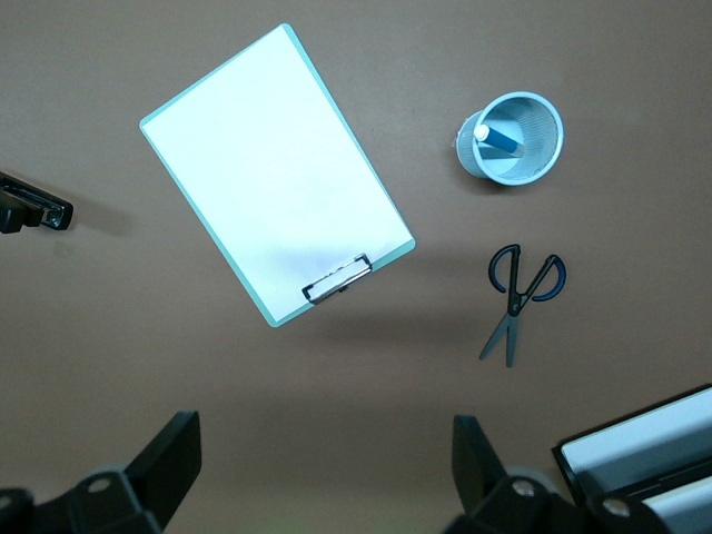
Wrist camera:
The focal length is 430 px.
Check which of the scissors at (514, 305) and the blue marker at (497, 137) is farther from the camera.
The scissors.
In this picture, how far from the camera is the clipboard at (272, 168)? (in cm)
53.4 centimeters.
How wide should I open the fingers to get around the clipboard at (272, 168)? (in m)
0.220 meters.
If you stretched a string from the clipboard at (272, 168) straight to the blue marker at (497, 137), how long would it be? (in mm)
268 millimeters.
